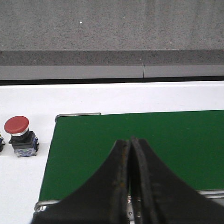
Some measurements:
width of the red button at (18, 126) in scene: 3.8 centimetres.
sensor-to-red button at (18, 126) distance: 37.9 centimetres.
